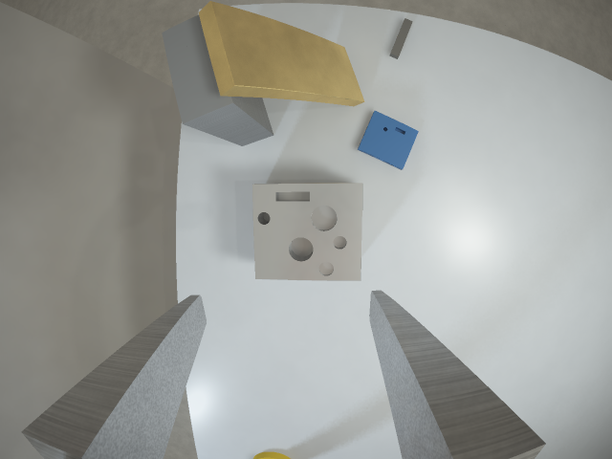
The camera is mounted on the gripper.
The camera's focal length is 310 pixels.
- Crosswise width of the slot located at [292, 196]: 0.4 inches
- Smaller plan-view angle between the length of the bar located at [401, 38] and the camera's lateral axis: 68°
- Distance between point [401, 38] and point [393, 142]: 6.2 inches
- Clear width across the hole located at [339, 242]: 0.6 inches
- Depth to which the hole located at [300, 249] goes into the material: 0.9 inches
